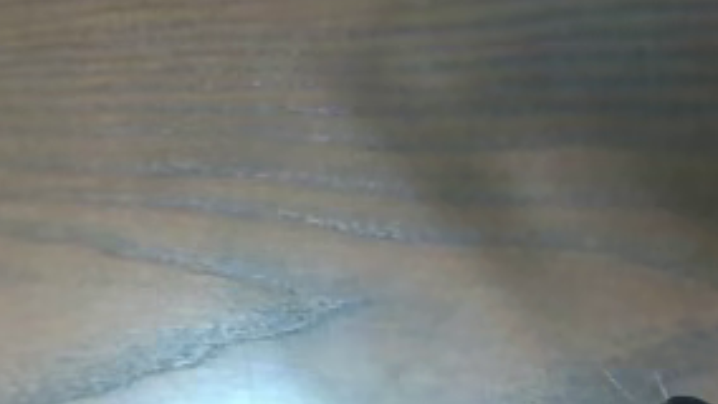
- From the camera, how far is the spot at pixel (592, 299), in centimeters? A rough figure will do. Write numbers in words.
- Seventeen centimetres.
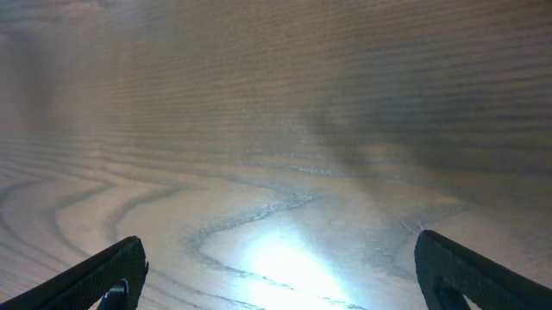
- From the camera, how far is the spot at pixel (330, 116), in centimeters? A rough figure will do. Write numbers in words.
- Eighteen centimetres.
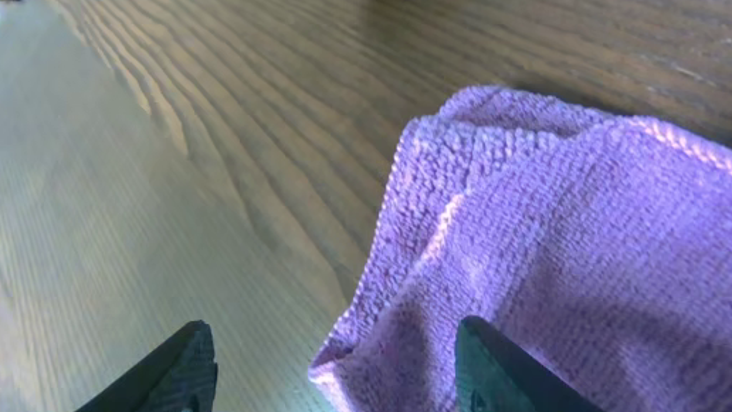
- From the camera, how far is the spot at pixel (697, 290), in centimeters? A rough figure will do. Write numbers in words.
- Twelve centimetres.
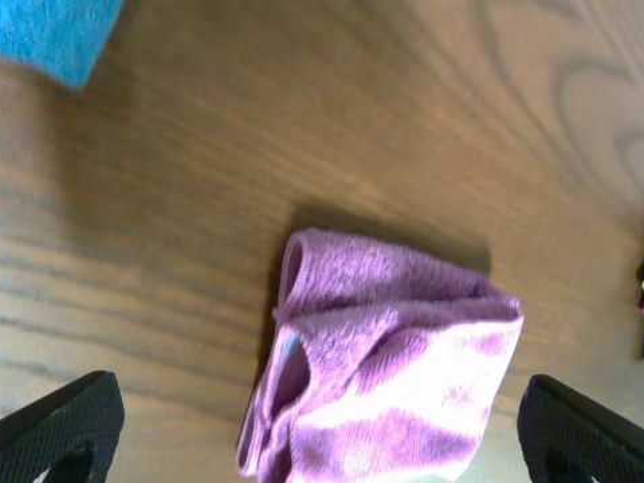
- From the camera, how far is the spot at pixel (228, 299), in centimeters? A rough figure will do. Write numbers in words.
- Nineteen centimetres.
